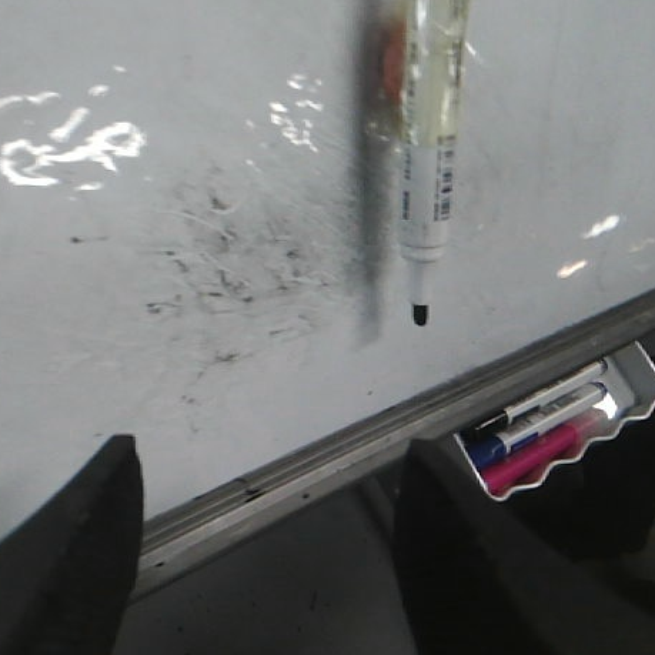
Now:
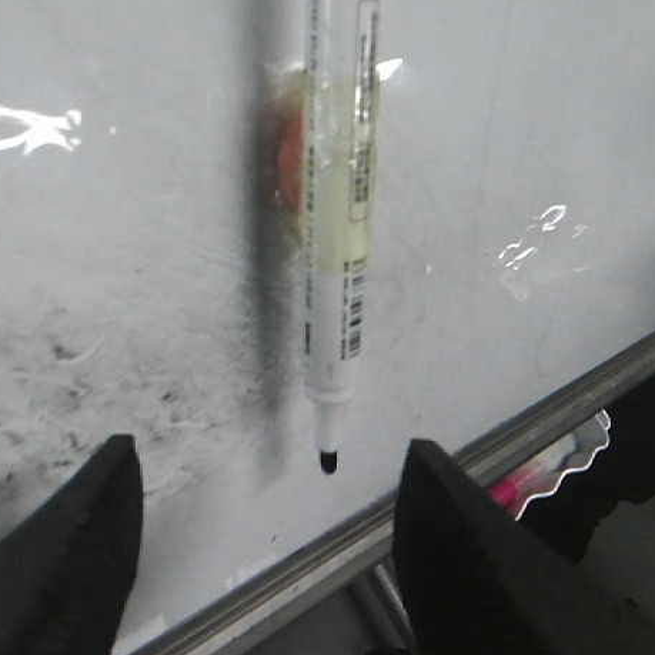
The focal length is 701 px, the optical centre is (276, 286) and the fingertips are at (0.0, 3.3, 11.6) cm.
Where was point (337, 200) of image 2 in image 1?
[435, 84]
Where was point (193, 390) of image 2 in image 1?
[310, 252]
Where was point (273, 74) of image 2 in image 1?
out of view
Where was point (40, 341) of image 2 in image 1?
[202, 192]
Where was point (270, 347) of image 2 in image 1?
[370, 225]
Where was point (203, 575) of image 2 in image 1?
[313, 414]
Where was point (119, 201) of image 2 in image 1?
[260, 86]
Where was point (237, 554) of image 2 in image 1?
[340, 401]
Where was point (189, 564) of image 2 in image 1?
[303, 402]
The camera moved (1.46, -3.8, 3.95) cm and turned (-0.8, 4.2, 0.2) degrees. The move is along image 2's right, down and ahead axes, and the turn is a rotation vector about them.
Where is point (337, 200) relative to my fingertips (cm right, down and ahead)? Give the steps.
In image 1: (435, 84)
Lens distortion: small
Corrected for the turn = (435, 84) rotated by (0.8, -4.2, -0.2) degrees = (382, 76)
Shift in y = 76 - 200 = -124 px
Pixels from centre = 76 - 286 = -210 px
Depth = (focal length * move down - pixels from centre * move ahead) / shift = (701 * (-3.8) - (-210) * 3.95) / (-124) = (-2663.8 - (-829.5)) / (-124) = -1834.3 / (-124) = 14.8 cm
Right of the camera = (x - centre x) * depth / focal length = (337 - 276) * 14.8 / 701 = 1.3 cm
Down from the camera = (y - centre y) * depth / focal length = (200 - 286) * 14.8 / 701 = -1.8 cm
From the fingertips = (right, down, depth) - fingertips = (1.3, -1.8, 14.8) - (0.0, 3.3, 11.6) = (1.3, -5.1, 3.2) cm
Between the fingers? no
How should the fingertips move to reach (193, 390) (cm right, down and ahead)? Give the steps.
In image 1: (310, 252)
Lens distortion: small
Corrected for the turn = (310, 252) rotated by (0.8, -4.2, -0.2) degrees = (258, 242)
Shift in y = 242 - 390 = -148 px
Pixels from centre = 242 - 286 = -44 px
Depth = (focal length * move down - pixels from centre * move ahead) / shift = (701 * (-3.8) - (-44) * 3.95) / (-148) = (-2663.8 - (-173.8)) / (-148) = -2490 / (-148) = 16.8 cm
Right of the camera = (x - centre x) * depth / focal length = (193 - 276) * 16.8 / 701 = -2.0 cm
Down from the camera = (y - centre y) * depth / focal length = (390 - 286) * 16.8 / 701 = 2.5 cm
From the fingertips = (right, down, depth) - fingertips = (-2.0, 2.5, 16.8) - (0.0, 3.3, 11.6) = (-2.0, -0.8, 5.2) cm
Between the fingers? no
